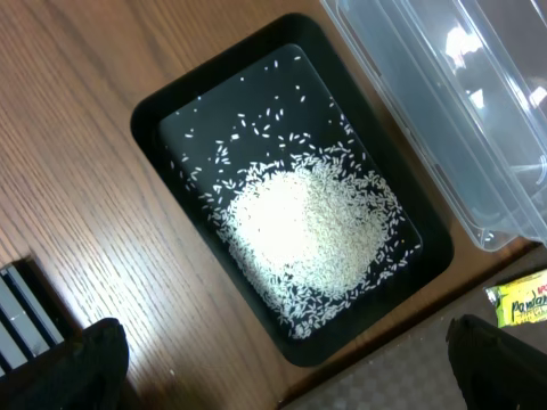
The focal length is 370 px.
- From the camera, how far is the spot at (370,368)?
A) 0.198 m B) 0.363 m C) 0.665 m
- B)
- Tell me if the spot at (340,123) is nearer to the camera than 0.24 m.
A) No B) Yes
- A)
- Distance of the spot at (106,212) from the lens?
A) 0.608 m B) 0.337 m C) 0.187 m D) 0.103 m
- B)
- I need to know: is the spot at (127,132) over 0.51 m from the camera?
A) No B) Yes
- A)
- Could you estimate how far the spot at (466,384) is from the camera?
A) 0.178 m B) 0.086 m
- B)
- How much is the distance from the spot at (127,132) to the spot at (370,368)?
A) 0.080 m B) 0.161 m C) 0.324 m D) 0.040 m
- C)
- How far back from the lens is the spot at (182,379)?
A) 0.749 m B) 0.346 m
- B)
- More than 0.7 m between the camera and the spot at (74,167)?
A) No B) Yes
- A)
